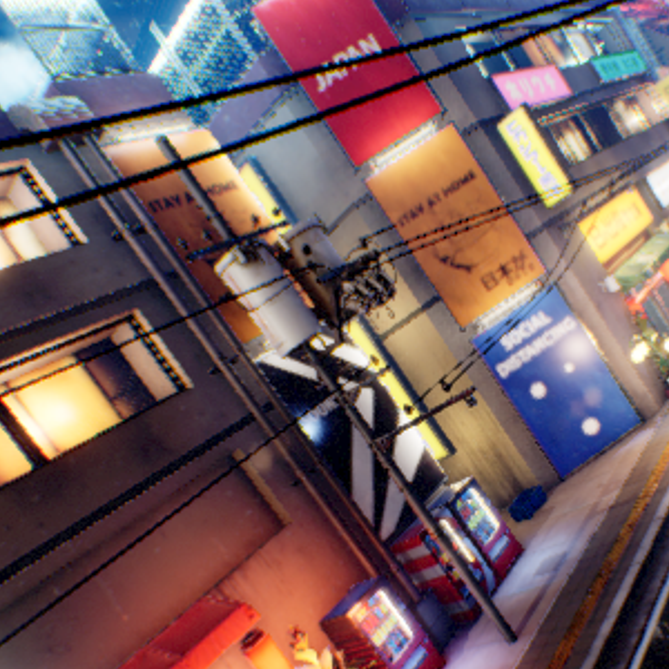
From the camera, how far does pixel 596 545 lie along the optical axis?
1276 cm

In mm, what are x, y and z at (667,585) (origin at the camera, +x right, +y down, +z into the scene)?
(5271, 3959, 10207)

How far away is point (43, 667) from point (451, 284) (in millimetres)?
11946

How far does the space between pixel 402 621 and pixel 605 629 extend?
3.84 meters

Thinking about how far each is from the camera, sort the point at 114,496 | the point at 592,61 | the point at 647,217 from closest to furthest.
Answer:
1. the point at 114,496
2. the point at 647,217
3. the point at 592,61

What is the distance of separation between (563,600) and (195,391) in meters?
7.50

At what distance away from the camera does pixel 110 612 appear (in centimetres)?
1090

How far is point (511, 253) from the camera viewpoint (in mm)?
17892

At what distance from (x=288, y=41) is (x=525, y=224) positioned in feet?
23.3

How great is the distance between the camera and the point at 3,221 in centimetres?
363

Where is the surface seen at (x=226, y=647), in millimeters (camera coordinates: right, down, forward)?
(-1525, 4581, 10265)

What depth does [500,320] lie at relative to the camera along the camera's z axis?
17.8m

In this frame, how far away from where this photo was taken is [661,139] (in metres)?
27.2

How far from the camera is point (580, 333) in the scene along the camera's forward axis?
17.7 metres

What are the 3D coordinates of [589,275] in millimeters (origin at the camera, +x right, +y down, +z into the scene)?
(6894, -1551, 18572)

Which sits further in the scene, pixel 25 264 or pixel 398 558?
pixel 398 558

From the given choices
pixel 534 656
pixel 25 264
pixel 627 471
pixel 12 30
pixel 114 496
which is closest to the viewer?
pixel 534 656

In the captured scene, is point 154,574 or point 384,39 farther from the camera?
point 384,39

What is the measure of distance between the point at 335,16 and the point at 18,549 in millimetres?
13906

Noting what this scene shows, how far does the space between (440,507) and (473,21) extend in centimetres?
1396

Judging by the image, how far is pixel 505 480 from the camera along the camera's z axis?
18341 millimetres

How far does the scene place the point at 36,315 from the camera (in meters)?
12.3

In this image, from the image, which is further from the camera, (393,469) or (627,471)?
(627,471)
